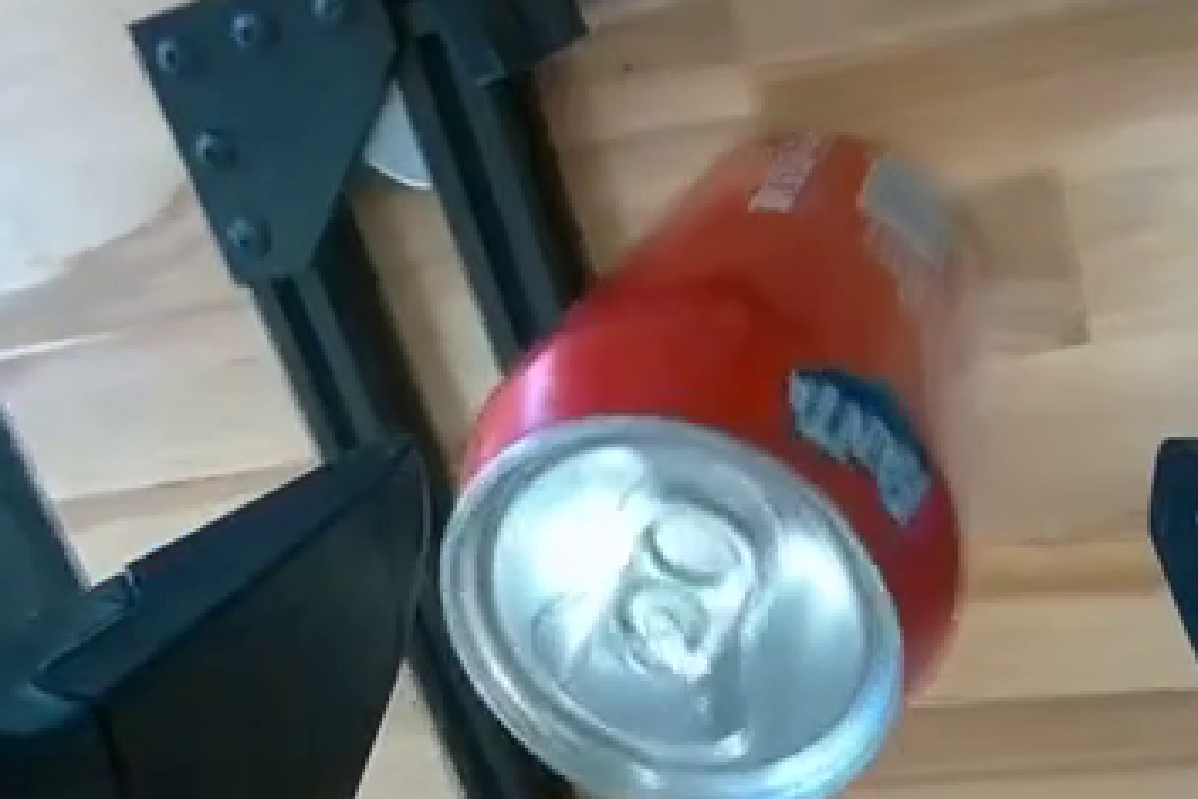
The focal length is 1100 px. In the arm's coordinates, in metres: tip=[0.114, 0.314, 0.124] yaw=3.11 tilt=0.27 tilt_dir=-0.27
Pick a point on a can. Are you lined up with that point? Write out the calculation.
Can: pixel (705, 533)
Where the gripper would land: (809, 455)
Gap right in the image ~ -0.011 m
Gap up in the image ~ -0.009 m
Image right, in the arm's axes = (cos(yaw), sin(yaw)) = (cos(3.11), sin(3.11)) = (-1.000, 0.032)
Image up, in the arm's axes = (-sin(yaw), cos(yaw)) = (-0.032, -1.000)
Move = gap right * image right + gap up * image up = -0.011 * (-1.000, 0.032) + (-0.009) * (-0.032, -1.000) = (0.011, 0.009) m
New position = tip + move = (0.114, 0.314) + (0.011, 0.009) = (0.125, 0.323) m
Distance to move = sqrt(0.011**2 + 0.009**2) = 0.014 m
Lined up (within 0.02 m)? 0.014 < 0.02, so yes
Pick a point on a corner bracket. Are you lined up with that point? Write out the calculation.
Corner bracket: pixel (282, 113)
Where the gripper would land: (809, 455)
Gap right in the image ~ -0.127 m
Gap up in the image ~ 0.021 m
Image right, in the arm's axes = (cos(yaw), sin(yaw)) = (cos(3.11), sin(3.11)) = (-1.000, 0.032)
Image up, in the arm's axes = (-sin(yaw), cos(yaw)) = (-0.032, -1.000)
Move = gap right * image right + gap up * image up = -0.127 * (-1.000, 0.032) + 0.021 * (-0.032, -1.000) = (0.126, -0.025) m
New position = tip + move = (0.114, 0.314) + (0.126, -0.025) = (0.240, 0.289) m
Distance to move = sqrt(0.126**2 + (-0.025)**2) = 0.128 m
Lined up (within 0.02 m)? 0.128 >= 0.02, so no
